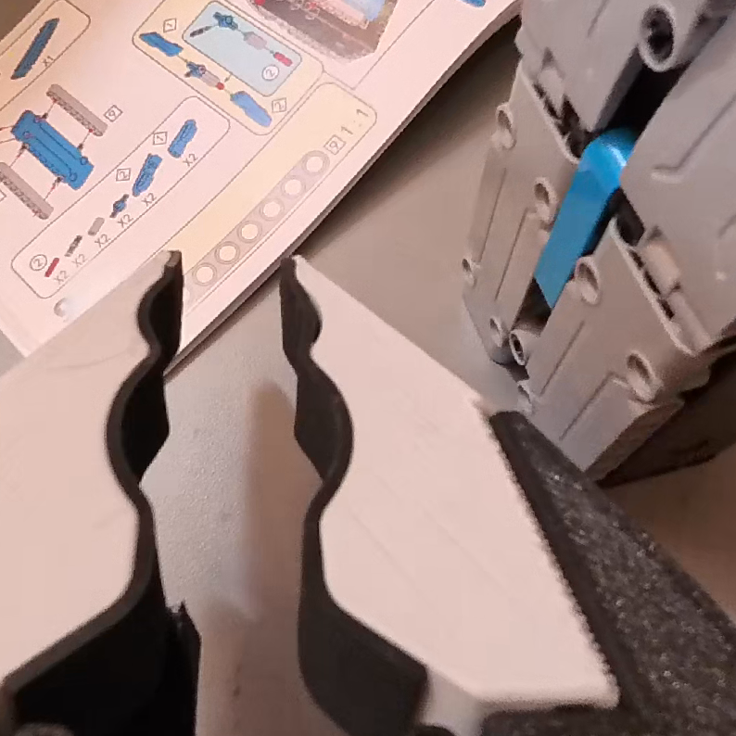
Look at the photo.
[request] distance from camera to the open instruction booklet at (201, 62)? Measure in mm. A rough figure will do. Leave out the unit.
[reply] 205
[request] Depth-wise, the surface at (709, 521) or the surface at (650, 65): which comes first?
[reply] surface at (650, 65)
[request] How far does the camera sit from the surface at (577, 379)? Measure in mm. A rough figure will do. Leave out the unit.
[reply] 135
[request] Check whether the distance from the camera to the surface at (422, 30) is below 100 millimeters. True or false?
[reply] false
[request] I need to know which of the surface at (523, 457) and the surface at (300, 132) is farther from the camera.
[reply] surface at (300, 132)
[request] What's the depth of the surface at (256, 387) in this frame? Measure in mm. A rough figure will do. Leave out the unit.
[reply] 178
